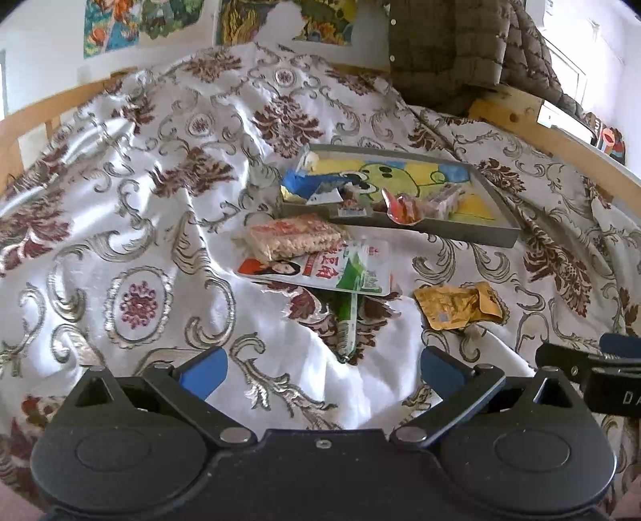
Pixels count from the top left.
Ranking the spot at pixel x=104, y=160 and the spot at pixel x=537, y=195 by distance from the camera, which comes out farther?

The spot at pixel x=537, y=195

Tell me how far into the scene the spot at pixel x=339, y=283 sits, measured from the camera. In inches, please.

11.0 inches

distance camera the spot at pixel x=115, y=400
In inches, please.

2.4 inches

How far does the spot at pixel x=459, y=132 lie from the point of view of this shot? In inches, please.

24.6 inches

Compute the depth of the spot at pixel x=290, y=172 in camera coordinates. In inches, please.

17.2 inches

